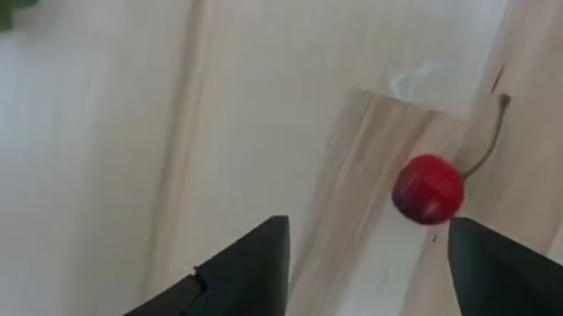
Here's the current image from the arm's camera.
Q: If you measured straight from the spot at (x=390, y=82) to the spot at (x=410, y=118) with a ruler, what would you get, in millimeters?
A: Straight line: 14 millimeters.
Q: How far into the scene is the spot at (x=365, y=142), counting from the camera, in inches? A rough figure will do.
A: 6 inches.
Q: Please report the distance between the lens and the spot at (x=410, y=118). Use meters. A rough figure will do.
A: Maybe 0.16 meters.
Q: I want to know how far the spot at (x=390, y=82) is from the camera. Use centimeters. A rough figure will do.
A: The depth is 15 centimeters.
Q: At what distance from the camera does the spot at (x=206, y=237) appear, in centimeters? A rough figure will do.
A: 18 centimeters from the camera.
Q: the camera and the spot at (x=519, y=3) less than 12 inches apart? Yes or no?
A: yes
